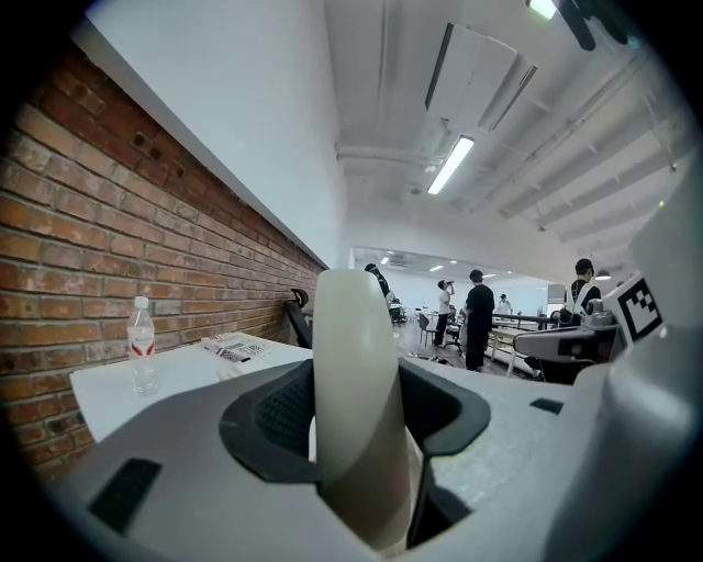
[request] What's the depth to the handset at x=353, y=383? Answer in cm.
[reply] 8 centimeters
[request] Would you say pixel x=227, y=350 lies more than 80 centimeters from where the camera is? (yes/no)
[reply] No
[request] Work out how far pixel x=470, y=314 is from the camera's viewpoint. Answer in cm.
[reply] 239 centimeters
[request] Find the depth of pixel x=490, y=355. Answer in cm.
[reply] 288 centimeters
